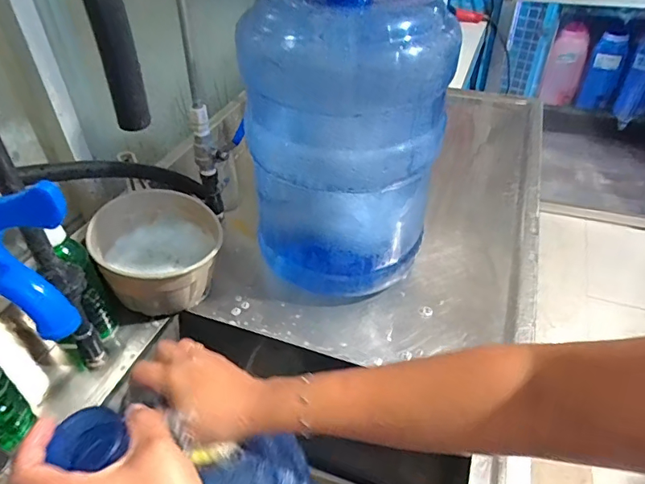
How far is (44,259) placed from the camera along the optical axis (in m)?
0.48

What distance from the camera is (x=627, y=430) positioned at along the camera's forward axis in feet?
0.93

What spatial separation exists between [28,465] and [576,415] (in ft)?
1.14

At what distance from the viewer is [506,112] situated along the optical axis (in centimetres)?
110.6

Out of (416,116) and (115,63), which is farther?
(416,116)

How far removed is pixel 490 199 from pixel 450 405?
0.60m

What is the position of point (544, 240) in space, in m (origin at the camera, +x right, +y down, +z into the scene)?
(0.944, -0.005, 1.997)

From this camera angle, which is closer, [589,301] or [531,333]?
[531,333]

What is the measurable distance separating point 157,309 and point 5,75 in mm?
370

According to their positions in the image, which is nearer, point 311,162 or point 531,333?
point 311,162

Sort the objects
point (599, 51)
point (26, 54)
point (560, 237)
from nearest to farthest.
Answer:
1. point (26, 54)
2. point (560, 237)
3. point (599, 51)

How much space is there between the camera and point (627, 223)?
6.722 ft

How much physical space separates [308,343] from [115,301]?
10.39 inches

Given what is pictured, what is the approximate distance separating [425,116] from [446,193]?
1.220 ft

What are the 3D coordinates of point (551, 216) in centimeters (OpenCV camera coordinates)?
(103.5, -11.5, 212.1)

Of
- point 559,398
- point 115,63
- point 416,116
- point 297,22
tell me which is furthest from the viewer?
point 416,116

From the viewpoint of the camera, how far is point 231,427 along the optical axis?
37.8 cm

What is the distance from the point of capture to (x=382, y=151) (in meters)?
0.52

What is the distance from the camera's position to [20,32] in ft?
1.91

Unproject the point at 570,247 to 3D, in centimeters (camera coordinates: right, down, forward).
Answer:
(104.6, 2.2, 197.7)

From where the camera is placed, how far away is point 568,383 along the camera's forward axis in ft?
1.01

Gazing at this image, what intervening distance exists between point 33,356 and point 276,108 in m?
0.44

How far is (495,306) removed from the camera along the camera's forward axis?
26.33 inches
